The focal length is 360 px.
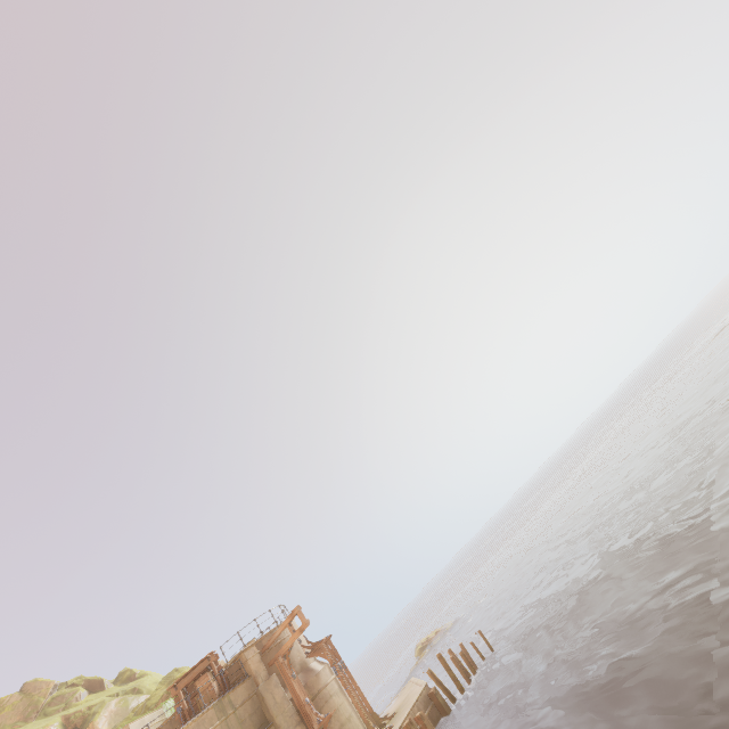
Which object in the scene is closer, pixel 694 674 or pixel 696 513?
pixel 694 674

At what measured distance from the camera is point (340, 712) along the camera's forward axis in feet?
59.7

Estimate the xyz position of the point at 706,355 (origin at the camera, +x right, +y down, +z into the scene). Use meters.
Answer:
(50.27, -1.25, 53.53)

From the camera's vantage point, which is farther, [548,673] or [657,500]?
[657,500]

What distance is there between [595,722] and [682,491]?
13.9 m

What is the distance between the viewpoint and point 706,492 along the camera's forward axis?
668 inches

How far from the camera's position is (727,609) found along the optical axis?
32.9ft

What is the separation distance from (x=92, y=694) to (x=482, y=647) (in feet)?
98.3

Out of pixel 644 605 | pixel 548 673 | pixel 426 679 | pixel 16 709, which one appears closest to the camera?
pixel 644 605

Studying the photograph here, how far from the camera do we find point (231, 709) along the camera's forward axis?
1620 cm

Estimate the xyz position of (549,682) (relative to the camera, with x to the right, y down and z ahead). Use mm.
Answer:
(7570, 13020, 14906)

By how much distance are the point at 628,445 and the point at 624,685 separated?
44578 mm

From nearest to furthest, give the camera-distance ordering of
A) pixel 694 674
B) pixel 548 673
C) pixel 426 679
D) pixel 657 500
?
pixel 694 674, pixel 548 673, pixel 657 500, pixel 426 679

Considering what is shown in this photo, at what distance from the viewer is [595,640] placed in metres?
14.6

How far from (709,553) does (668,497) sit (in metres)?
9.21

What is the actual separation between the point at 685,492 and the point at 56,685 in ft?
147

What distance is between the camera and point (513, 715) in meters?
15.2

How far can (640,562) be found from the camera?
1688cm

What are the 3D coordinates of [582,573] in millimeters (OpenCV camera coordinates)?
(13315, 12759, 22250)

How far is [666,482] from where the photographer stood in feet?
74.9

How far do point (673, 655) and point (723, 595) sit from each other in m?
2.30

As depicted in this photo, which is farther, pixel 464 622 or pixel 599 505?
pixel 464 622

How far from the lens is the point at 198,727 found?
15.1 metres
